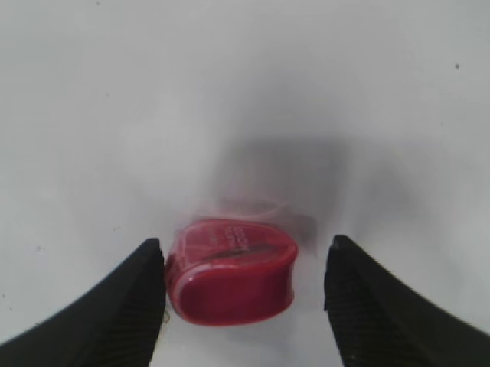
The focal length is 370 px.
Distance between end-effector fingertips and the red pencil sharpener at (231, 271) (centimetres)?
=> 1.8 centimetres
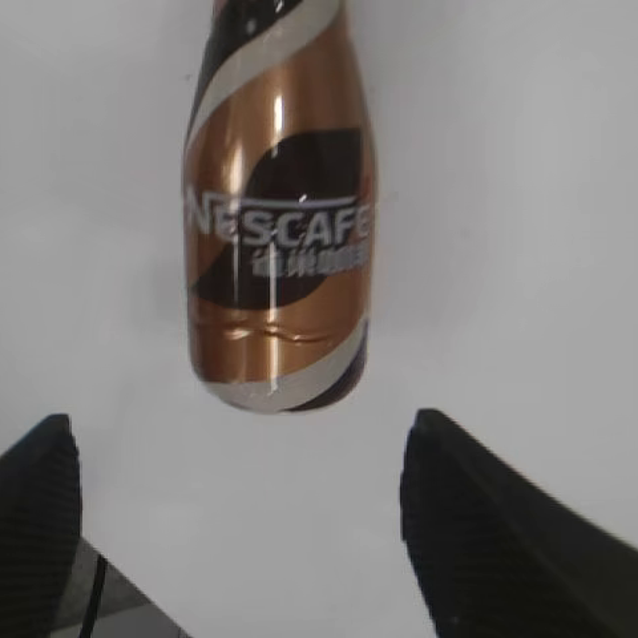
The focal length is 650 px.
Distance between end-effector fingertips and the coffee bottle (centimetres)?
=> 6.8 centimetres
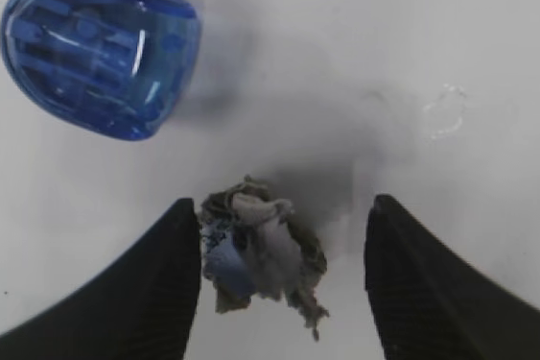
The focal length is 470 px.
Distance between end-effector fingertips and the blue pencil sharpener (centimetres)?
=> 5.8 centimetres
